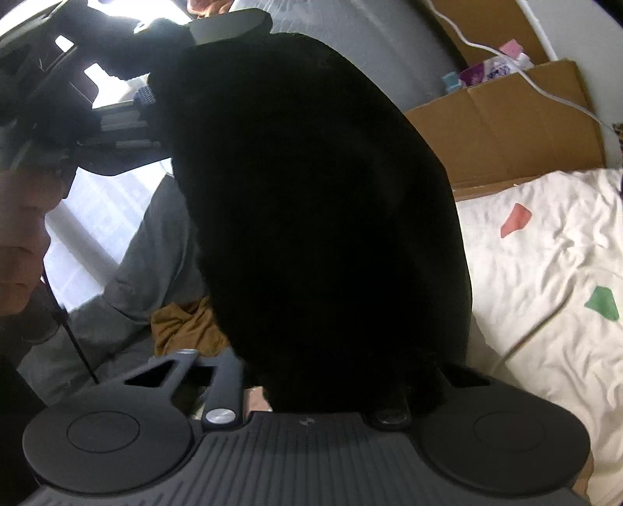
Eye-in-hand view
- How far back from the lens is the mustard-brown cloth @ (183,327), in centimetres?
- 78.4 cm
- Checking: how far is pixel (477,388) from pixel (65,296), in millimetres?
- 1193 mm
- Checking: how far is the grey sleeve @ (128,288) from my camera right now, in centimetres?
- 83.0 cm
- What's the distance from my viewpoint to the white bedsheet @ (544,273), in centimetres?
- 30.2 cm
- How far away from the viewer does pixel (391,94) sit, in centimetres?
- 60.5 cm
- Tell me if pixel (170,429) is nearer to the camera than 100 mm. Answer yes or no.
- yes
